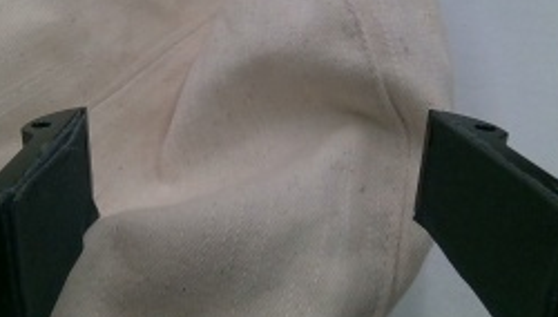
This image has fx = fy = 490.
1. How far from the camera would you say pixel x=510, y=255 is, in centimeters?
Looks like 8.3 cm.
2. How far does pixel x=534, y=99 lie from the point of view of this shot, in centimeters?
About 19.9 cm from the camera.
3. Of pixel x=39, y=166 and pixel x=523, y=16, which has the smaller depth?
Pixel x=39, y=166, it seems.
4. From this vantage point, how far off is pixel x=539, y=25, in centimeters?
Somewhere near 22.0 cm.
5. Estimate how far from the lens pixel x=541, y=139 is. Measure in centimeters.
It's roughly 19.0 cm from the lens.
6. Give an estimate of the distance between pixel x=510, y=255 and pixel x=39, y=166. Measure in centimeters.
About 7.6 cm, straight-line.
